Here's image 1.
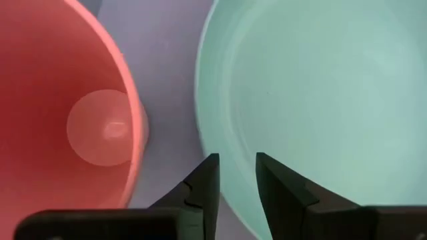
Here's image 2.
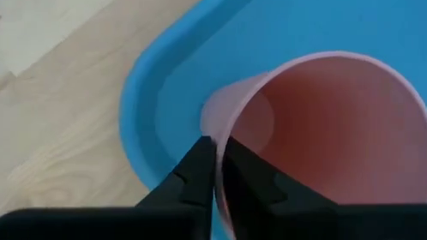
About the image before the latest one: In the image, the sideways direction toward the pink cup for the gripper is left.
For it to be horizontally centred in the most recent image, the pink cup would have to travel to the left.
